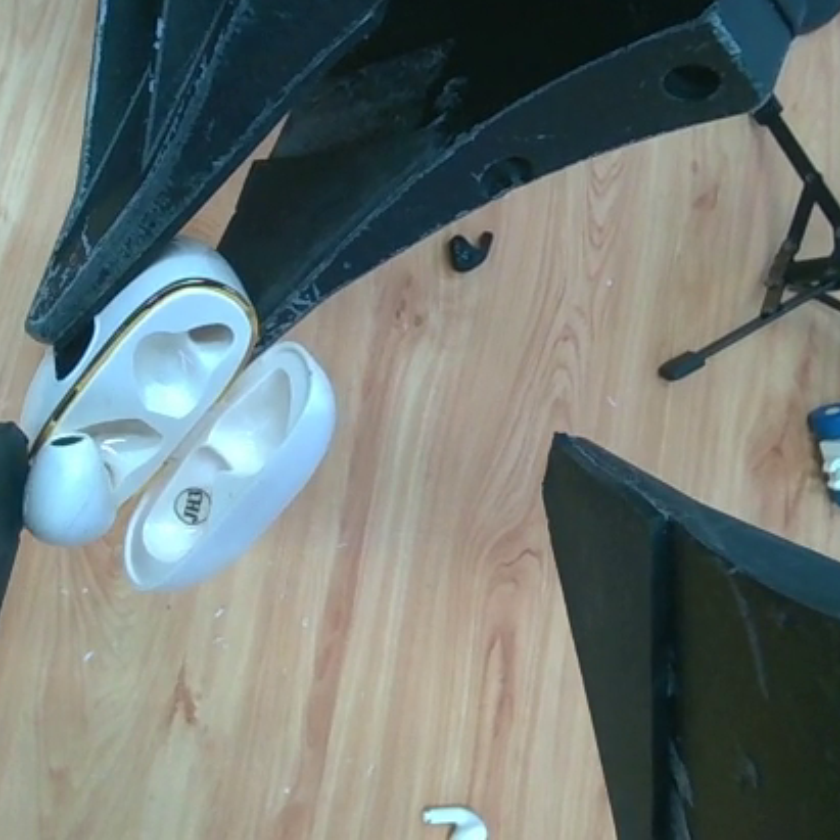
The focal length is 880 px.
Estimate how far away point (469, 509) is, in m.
0.421
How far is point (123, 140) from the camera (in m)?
0.161
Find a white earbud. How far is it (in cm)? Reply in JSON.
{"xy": [70, 511], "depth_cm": 14.6}
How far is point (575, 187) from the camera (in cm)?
46.8
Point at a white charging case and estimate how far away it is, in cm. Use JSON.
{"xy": [215, 501], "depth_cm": 15.2}
